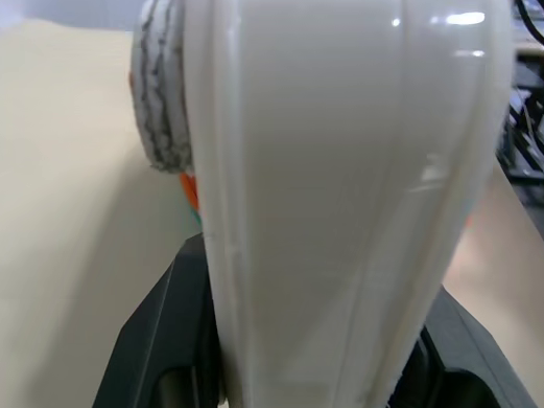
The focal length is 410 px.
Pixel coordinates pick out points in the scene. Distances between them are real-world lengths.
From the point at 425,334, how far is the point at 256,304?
0.087 feet

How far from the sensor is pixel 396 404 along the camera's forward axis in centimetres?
6.7

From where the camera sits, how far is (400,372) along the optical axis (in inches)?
2.48

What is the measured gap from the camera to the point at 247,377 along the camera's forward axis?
0.210 feet

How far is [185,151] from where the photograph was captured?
2.44 inches

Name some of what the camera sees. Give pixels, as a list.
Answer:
- white box (343, 174)

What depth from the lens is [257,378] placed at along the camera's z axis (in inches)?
2.53

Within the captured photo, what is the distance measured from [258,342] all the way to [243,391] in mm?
12

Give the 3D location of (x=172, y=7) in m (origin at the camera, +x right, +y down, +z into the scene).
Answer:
(-0.015, -0.029, 0.062)

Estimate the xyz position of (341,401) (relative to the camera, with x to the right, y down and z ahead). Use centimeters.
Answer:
(1.2, 3.3, 6.7)

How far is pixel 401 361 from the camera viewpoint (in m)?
0.06

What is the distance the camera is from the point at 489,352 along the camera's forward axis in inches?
2.42

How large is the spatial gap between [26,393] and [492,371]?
20.6 cm

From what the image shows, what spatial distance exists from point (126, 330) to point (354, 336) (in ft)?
0.11

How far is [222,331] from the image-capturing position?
2.39 inches
